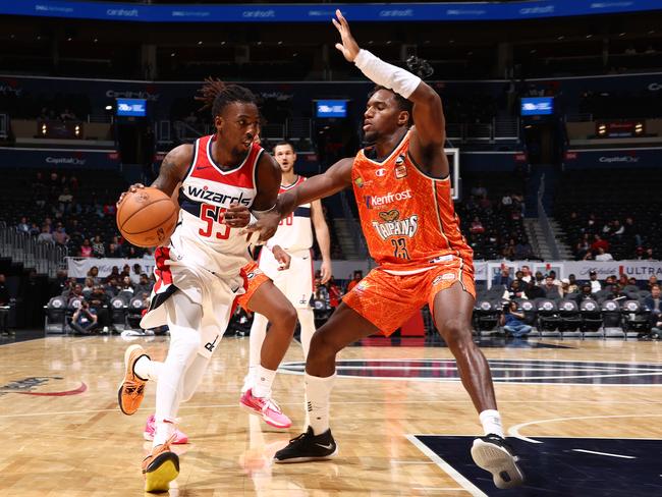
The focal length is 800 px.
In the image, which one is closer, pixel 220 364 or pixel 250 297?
pixel 250 297

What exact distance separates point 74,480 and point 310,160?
26.2m

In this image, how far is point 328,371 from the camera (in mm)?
4914

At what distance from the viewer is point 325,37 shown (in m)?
32.9

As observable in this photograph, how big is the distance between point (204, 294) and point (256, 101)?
1.26 m

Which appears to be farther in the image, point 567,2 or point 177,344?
point 567,2

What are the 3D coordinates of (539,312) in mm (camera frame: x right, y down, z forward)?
(4624, 1413, 17812)

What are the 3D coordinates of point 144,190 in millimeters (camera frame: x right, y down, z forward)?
(-1040, -320, 4465)

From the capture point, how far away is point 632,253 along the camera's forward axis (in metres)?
24.9

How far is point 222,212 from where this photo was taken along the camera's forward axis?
4738mm

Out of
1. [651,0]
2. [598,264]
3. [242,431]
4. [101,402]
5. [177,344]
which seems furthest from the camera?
[651,0]

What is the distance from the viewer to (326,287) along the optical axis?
61.4ft

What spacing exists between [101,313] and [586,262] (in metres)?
12.4

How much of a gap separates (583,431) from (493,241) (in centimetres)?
2024

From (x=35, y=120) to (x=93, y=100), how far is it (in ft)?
9.55

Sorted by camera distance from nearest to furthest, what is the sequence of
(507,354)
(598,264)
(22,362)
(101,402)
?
(101,402) → (22,362) → (507,354) → (598,264)

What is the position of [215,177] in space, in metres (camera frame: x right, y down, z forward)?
(-0.69, -0.42, 4.76)

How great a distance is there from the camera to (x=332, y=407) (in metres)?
6.92

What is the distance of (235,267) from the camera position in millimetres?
4848

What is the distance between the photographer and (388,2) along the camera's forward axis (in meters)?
30.7

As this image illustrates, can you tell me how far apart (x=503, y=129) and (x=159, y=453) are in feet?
91.8

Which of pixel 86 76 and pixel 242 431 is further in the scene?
pixel 86 76

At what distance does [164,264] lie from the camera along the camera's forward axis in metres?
4.58
